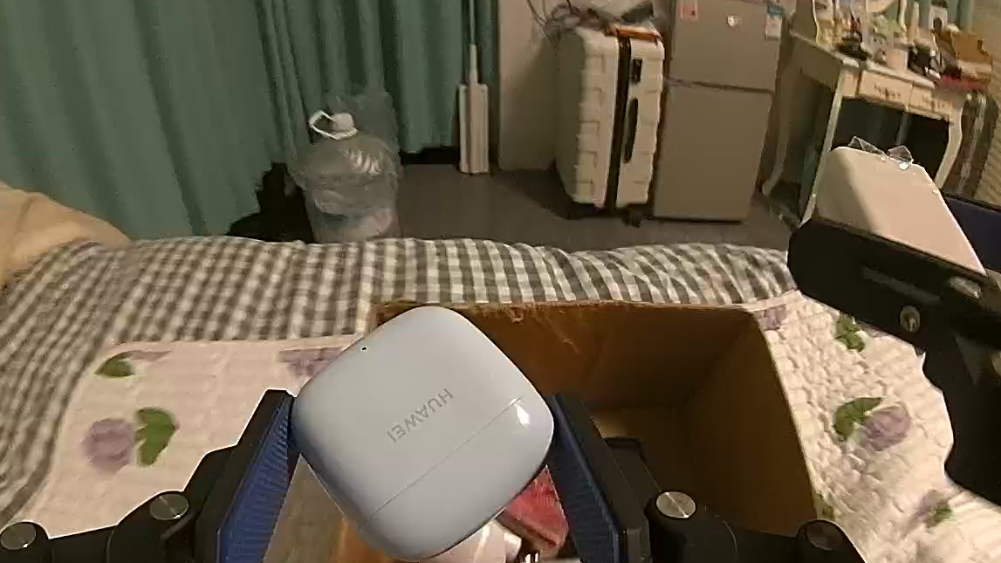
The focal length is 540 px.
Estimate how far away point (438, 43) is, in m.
1.98
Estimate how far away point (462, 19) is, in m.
1.92
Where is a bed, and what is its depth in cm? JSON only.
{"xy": [196, 394], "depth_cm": 35.5}
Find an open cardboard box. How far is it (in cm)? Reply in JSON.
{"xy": [746, 367], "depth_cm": 27.0}
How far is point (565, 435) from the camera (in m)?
0.10
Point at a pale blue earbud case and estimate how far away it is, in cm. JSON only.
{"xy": [425, 430], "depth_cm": 10.0}
